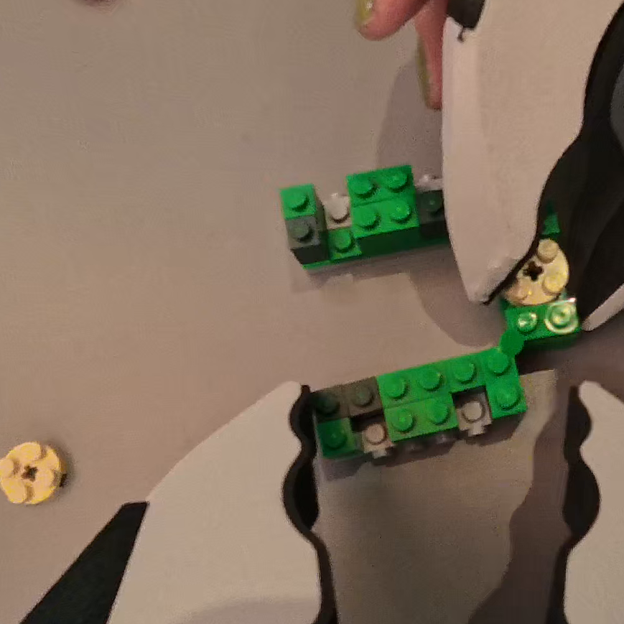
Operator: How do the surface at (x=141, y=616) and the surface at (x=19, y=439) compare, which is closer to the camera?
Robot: surface at (x=141, y=616)
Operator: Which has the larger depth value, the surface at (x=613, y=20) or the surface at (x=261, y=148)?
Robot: surface at (x=261, y=148)
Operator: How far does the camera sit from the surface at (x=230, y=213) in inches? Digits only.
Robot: 6.9
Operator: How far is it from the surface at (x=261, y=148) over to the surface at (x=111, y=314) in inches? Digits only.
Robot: 2.4
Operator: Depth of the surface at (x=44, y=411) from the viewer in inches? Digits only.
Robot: 6.8
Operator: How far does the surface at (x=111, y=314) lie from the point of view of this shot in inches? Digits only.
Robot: 6.9
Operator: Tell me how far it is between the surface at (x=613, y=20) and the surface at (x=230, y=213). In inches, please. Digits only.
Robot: 4.2
